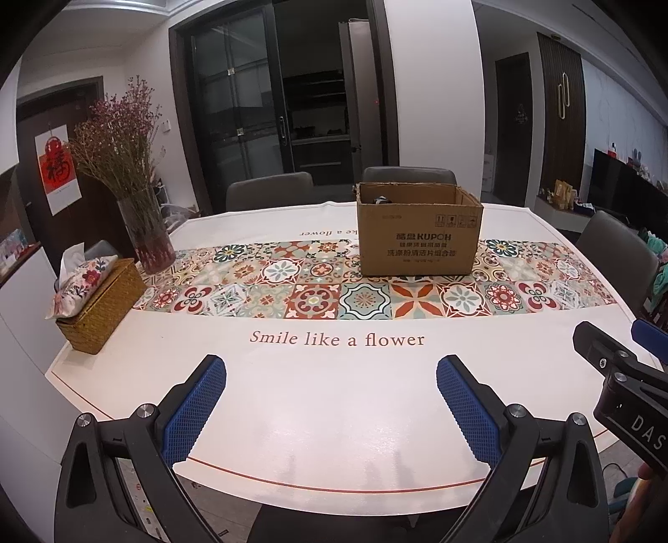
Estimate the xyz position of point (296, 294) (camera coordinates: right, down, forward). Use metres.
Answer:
(-0.067, 0.020, 0.495)

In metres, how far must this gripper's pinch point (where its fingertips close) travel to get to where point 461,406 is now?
0.071

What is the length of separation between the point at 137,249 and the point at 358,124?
1639 millimetres

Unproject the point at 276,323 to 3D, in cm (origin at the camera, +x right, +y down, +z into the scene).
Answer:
(-9.4, 6.8, 43.5)

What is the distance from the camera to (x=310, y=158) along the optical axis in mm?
3335

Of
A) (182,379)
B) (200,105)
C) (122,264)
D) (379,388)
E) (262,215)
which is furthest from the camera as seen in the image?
(200,105)

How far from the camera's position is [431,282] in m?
0.481

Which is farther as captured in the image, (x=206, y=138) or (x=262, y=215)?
(x=206, y=138)

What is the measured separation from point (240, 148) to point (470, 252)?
184.0 cm

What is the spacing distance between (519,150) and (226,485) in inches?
147.13

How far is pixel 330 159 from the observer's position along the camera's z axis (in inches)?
130.11

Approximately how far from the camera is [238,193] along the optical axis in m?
0.961

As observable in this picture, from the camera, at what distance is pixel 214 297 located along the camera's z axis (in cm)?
51.6

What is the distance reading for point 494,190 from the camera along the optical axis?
3.174m

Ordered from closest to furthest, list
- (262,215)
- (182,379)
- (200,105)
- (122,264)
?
(182,379) → (122,264) → (262,215) → (200,105)

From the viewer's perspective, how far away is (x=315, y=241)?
0.671m

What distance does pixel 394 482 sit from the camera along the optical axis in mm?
210

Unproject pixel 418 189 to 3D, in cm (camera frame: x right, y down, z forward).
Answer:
(19.8, -21.4, 52.7)

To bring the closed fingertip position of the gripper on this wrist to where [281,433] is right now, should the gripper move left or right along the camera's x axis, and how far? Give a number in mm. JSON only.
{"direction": "left", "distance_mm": 61}

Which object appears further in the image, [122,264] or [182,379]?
[122,264]

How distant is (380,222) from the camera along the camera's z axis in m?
0.438

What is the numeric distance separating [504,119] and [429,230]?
372.5cm

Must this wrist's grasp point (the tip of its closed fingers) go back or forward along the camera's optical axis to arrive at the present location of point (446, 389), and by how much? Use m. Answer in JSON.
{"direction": "back", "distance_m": 0.031}

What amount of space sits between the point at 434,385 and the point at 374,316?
0.517 feet

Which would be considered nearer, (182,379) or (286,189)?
(182,379)

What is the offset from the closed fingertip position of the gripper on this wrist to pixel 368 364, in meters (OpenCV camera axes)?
(0.054, 0.078, 0.218)

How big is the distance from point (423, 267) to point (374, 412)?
30.3 cm
